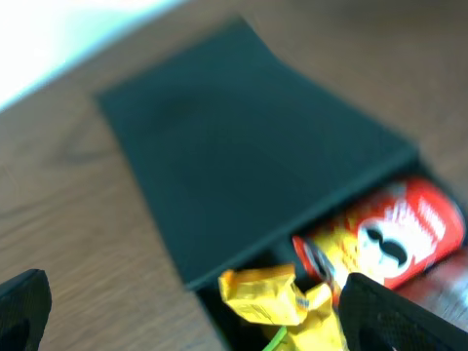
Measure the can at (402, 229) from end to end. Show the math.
Physical size ≈ 12.3 cm
Endpoints: (313, 279), (453, 202)
Size in the image = √((453 - 313)² + (279 - 202)²) = 160 px
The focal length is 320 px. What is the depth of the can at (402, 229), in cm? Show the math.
Depth = focal length · physical size / size in the image = 320 · 12.3 / 160 = 24.6 cm
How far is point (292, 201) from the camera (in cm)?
23.5
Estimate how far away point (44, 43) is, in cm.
35.0
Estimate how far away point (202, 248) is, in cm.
23.5
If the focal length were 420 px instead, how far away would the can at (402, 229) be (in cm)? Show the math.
Depth = focal length · physical size / size in the image = 420 · 12.3 / 160 = 32.3 cm
